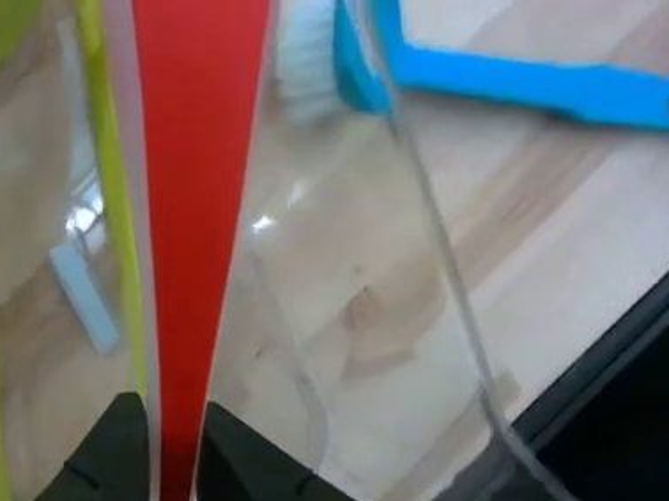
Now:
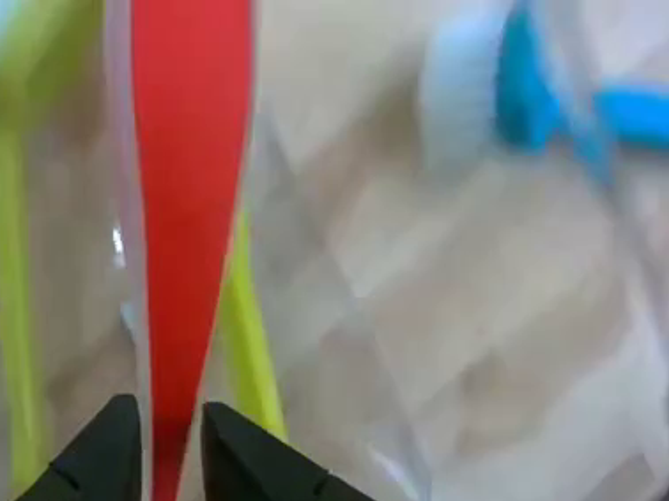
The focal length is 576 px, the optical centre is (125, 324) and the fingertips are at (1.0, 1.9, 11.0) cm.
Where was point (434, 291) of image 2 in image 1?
[312, 235]
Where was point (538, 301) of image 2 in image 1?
[403, 243]
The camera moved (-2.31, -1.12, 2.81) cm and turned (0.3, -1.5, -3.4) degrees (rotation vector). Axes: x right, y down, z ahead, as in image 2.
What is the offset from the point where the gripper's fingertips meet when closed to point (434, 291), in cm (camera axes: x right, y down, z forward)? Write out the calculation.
Match in image 1: (312, 235)
Lens distortion: small
Without the rotation = (312, 235) rotated by (-0.3, 1.5, 3.4) degrees = (334, 249)
Parallax in x = 334 - 434 = -100 px
Pixels from centre = 334 - 125 = 209 px
Depth = (focal length * move right - pixels from centre * move ahead) / parallax = (576 * (-2.31) - 209 * 2.81) / (-100) = (-1330.56 - 587.29) / (-100) = -1917.85 / (-100) = 19.2 cm
Right of the camera = (x - centre x) * depth / focal length = (434 - 125) * 19.2 / 576 = 10.3 cm
Down from the camera = (y - centre y) * depth / focal length = (291 - 324) * 19.2 / 576 = -1.1 cm
Offset = (right, down, depth) - fingertips = (10.3, -1.1, 19.2) - (1.0, 1.9, 11.0) = (9.3, -3.0, 8.2) cm
Between the fingers? no
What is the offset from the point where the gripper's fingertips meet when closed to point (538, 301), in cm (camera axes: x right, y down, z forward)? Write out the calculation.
Match in image 1: (403, 243)
Lens distortion: small
Without the rotation = (403, 243) rotated by (-0.3, 1.5, 3.4) degrees = (426, 262)
Parallax in x = 426 - 538 = -112 px
Pixels from centre = 426 - 125 = 301 px
Depth = (focal length * move right - pixels from centre * move ahead) / parallax = (576 * (-2.31) - 301 * 2.81) / (-112) = (-1330.56 - 845.81) / (-112) = -2176.37 / (-112) = 19.4 cm
Right of the camera ≈ 14.1 cm
Down from the camera ≈ -0.8 cm
Offset = (right, down, depth) - fingertips = (14.1, -0.8, 19.4) - (1.0, 1.9, 11.0) = (13.1, -2.7, 8.4) cm
Between the fingers? no
